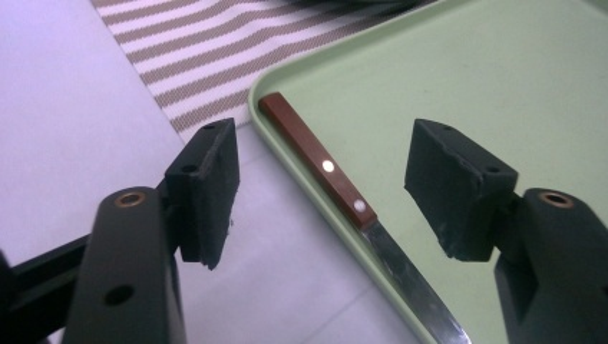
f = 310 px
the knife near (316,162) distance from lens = 173 mm.
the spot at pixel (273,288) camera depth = 145 mm.
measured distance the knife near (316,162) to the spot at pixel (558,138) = 175 mm.
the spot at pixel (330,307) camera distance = 144 mm.
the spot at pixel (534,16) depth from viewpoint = 294 mm.
